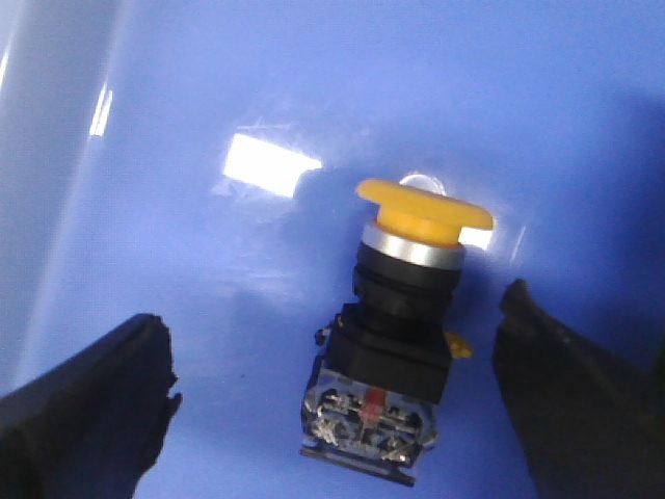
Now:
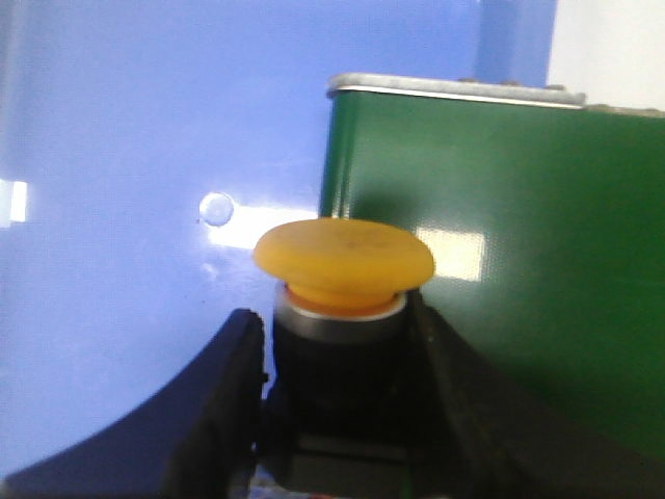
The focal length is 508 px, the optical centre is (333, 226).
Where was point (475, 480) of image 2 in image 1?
on the gripper
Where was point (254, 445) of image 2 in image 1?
moved
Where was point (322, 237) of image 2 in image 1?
moved
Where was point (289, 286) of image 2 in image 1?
moved
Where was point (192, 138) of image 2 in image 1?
[399, 77]
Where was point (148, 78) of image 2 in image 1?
out of view
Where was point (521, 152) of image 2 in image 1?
out of view
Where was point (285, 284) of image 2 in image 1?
moved
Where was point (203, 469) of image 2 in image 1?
on the gripper
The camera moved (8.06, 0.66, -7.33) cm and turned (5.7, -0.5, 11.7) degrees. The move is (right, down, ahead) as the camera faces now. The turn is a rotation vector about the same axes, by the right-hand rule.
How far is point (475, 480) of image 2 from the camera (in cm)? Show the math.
In image 1: it moves with the camera, so can't triangulate
Estimated depth: about 7.1 cm
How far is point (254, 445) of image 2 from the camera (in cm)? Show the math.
In image 1: it moved, so can't triangulate
Estimated depth: about 11.6 cm
